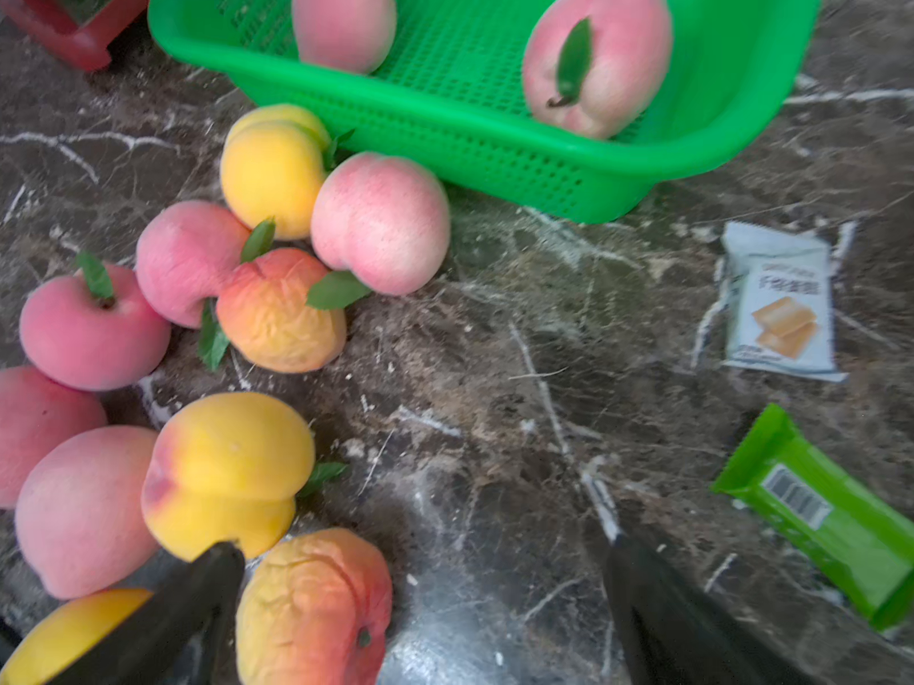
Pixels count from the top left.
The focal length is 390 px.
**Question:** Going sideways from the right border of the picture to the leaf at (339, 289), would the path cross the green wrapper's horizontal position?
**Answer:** yes

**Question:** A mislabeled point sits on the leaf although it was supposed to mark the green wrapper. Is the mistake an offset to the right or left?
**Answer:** left

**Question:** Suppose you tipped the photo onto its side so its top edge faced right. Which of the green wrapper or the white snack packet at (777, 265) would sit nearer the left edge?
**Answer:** the green wrapper

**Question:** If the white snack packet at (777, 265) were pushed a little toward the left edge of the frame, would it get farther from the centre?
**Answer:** no

